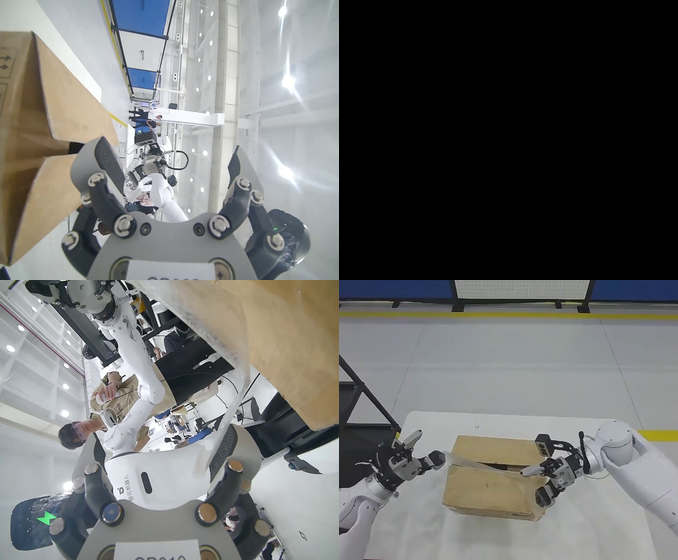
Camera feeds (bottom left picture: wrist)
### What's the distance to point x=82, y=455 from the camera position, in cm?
9.0 cm

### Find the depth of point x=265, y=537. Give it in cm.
6.1 cm

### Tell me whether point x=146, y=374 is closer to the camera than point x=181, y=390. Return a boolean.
true

